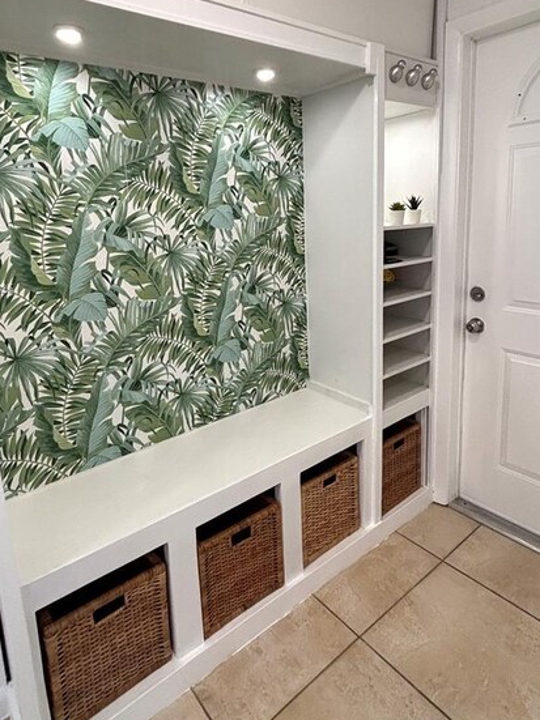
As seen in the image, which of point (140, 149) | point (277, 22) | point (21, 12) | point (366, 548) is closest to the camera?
point (21, 12)

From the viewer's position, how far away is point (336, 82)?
62.0 inches

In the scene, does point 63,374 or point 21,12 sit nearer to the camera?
point 21,12

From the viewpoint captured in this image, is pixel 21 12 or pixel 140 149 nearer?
pixel 21 12

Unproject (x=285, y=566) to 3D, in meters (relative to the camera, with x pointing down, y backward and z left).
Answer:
(0.70, -1.73, -0.05)

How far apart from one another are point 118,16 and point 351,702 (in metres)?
1.97

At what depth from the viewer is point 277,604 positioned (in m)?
1.73

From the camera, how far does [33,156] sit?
1.24 m

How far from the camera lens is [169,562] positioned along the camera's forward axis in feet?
4.57

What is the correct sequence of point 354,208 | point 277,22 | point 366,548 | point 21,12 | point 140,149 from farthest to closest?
point 366,548
point 354,208
point 140,149
point 277,22
point 21,12

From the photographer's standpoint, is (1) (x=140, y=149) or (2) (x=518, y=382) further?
(2) (x=518, y=382)

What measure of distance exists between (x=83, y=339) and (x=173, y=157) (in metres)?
0.69

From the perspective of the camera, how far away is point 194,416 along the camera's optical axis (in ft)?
5.90

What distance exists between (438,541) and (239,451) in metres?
1.02

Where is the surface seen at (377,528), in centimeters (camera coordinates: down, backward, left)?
(67, -203, -44)

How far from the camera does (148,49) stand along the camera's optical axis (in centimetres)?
119

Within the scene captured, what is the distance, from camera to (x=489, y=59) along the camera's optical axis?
65.0 inches

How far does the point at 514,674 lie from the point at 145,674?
43.2 inches

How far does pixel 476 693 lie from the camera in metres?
1.50

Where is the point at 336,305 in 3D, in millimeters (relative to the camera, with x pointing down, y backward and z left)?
(-248, -1887, -279)

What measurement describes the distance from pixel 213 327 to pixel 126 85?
0.90 m

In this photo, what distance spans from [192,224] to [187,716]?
1511mm

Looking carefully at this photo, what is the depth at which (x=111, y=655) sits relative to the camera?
1357 millimetres
